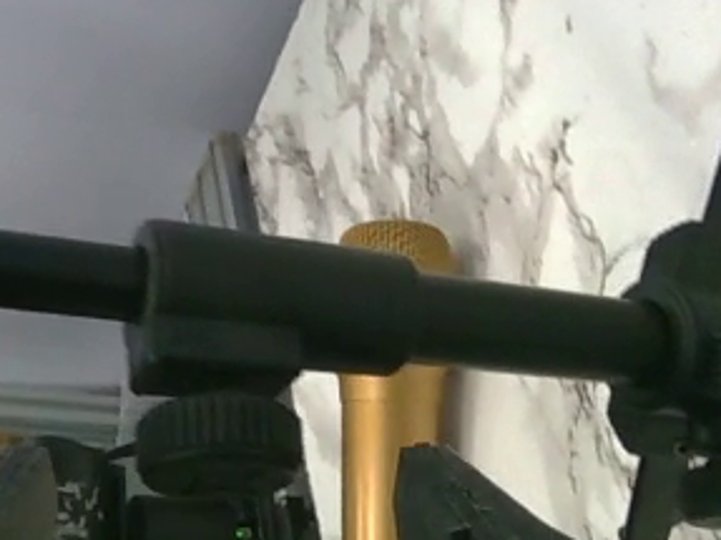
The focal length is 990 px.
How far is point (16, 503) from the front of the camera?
0.12 m

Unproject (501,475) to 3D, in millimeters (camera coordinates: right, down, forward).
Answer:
(45, 67, 323)

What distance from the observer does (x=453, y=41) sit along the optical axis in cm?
39.2

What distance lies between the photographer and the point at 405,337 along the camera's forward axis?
142 mm

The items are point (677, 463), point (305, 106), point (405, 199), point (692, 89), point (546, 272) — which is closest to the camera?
point (677, 463)

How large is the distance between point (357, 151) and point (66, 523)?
0.710ft

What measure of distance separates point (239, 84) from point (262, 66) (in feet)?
0.06

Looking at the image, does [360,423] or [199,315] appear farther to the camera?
[360,423]

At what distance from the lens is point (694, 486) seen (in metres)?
0.17

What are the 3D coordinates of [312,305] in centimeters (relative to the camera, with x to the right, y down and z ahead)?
(-0.7, 0.5, 13.5)

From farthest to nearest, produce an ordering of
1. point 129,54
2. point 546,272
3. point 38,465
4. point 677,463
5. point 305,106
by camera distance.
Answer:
point 129,54, point 305,106, point 546,272, point 677,463, point 38,465

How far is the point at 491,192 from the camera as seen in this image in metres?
0.35

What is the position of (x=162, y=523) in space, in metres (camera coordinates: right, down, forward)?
(-0.097, 0.124, 0.471)

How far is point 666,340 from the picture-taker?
0.16 m

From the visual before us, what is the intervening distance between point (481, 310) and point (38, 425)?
0.73 metres

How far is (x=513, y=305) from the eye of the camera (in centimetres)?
15.2

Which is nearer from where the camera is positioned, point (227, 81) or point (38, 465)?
point (38, 465)

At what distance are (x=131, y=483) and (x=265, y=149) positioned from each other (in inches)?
8.24

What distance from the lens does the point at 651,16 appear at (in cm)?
29.0

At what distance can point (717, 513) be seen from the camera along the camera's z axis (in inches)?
6.58

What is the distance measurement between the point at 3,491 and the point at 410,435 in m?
0.23

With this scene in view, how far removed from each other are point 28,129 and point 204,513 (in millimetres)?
293
